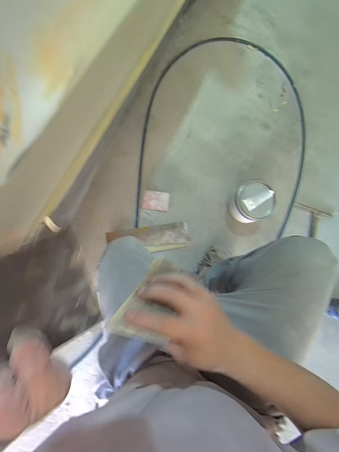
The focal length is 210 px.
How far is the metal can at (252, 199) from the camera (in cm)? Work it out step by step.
Endpoints: (229, 203), (275, 203)
Physical size ≈ 18.4 cm
Size in the image = 275 - 229 = 46 px
Distance from the camera = focal length × physical size / size in the image = 210 × 18.4 / 46 = 84.0 cm
